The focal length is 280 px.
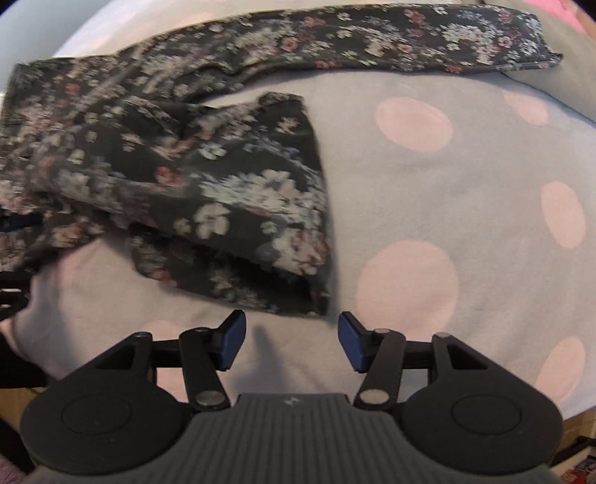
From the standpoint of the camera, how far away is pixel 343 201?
0.197 meters

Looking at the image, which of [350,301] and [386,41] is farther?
[386,41]

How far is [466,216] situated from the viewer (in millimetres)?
183

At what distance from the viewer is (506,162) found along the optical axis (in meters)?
0.193

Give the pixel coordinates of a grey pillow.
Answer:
(574, 97)

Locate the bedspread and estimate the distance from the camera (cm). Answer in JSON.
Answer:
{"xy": [447, 209], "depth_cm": 18.6}

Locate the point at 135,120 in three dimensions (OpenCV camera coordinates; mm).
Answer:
(-142, -115, 196)

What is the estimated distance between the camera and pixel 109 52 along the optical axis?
0.365 metres

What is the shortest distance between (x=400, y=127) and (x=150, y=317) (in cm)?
25.6

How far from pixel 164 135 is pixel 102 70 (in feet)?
1.071

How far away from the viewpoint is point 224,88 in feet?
0.826

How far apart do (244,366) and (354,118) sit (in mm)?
213

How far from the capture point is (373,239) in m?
0.186

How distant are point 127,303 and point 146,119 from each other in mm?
159

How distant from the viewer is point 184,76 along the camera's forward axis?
27.1cm

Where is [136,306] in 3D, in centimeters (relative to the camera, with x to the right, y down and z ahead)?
(-12.7, 4.3, 19.3)

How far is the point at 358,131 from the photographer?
21.5 cm

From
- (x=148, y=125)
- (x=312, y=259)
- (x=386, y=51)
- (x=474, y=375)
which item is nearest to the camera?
(x=474, y=375)

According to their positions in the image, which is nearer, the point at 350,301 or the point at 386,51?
the point at 350,301
